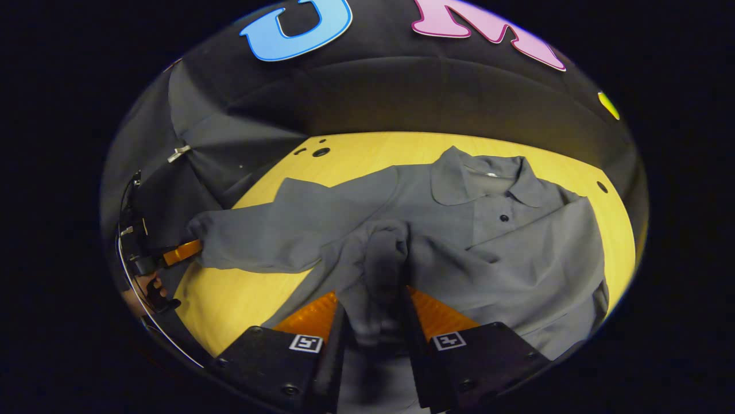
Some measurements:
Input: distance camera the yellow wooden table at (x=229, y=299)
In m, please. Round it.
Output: 0.22 m.
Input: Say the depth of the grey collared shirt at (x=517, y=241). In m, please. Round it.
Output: 0.18 m.
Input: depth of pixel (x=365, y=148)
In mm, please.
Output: 463 mm.
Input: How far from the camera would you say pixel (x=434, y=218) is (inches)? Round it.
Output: 10 in.
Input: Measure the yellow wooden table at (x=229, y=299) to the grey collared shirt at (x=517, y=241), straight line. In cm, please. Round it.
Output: 46 cm.
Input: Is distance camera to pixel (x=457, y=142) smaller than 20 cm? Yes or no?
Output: No.
